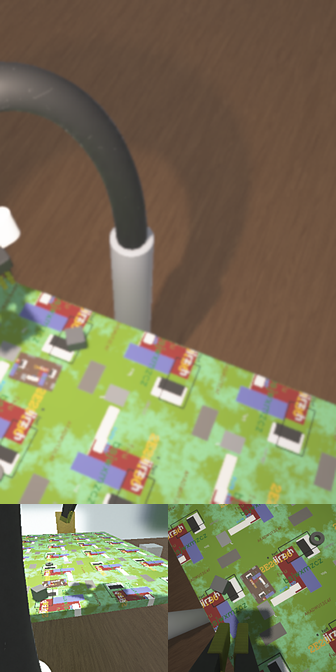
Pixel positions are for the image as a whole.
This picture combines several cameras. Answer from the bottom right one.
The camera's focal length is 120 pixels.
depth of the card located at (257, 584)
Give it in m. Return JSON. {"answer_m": 0.294}
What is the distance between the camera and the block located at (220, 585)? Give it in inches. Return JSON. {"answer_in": 10.4}
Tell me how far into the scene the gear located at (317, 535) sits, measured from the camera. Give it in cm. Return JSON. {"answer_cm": 29.7}
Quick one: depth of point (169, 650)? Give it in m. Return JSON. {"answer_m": 1.074}
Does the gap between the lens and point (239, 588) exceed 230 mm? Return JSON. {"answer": true}
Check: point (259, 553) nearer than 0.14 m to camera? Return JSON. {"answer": false}
